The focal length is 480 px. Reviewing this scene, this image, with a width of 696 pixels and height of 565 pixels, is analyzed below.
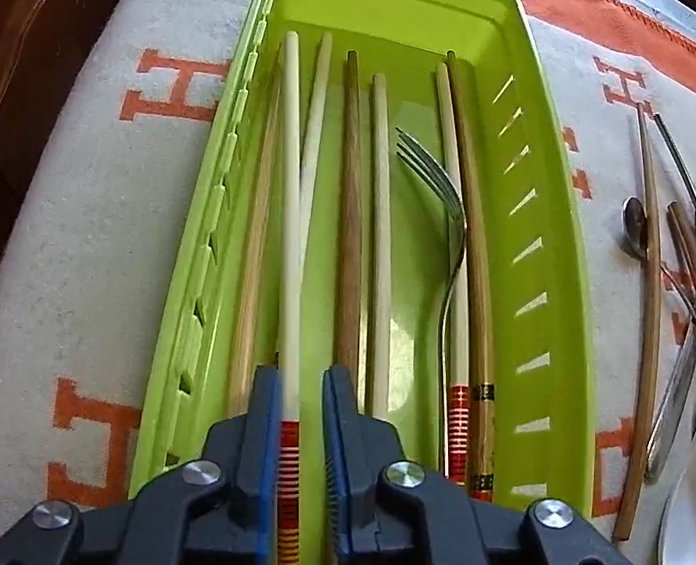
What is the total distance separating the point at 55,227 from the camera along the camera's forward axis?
15.1 centimetres

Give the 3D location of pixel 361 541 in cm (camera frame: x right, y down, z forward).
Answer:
(0.3, 4.2, 6.9)

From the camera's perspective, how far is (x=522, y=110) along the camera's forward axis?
7.05 inches

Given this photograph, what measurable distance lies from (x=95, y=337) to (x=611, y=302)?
209 millimetres

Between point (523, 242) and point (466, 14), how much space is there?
0.393ft

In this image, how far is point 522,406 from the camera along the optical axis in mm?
148

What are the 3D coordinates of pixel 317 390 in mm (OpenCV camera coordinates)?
(-9, 34, 150)

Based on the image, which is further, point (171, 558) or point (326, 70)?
point (326, 70)

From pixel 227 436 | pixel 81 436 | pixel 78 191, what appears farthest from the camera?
pixel 78 191

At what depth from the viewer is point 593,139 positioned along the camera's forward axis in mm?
232

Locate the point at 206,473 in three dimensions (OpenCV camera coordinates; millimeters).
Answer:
(-25, 35, 81)

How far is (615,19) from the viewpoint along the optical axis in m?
0.297

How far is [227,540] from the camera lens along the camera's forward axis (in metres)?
0.070

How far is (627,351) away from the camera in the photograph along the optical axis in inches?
7.35

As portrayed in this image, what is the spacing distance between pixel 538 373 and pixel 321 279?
7.9 centimetres

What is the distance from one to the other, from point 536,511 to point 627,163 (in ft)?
0.753

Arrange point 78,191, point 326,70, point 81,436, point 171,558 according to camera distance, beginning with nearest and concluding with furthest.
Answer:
point 171,558, point 81,436, point 78,191, point 326,70

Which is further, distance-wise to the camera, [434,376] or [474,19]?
[474,19]

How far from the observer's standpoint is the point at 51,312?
140 millimetres

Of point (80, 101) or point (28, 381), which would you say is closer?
point (28, 381)

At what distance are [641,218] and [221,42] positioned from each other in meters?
0.222

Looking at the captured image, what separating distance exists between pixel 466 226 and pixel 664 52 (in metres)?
0.311

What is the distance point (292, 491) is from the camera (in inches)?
5.04
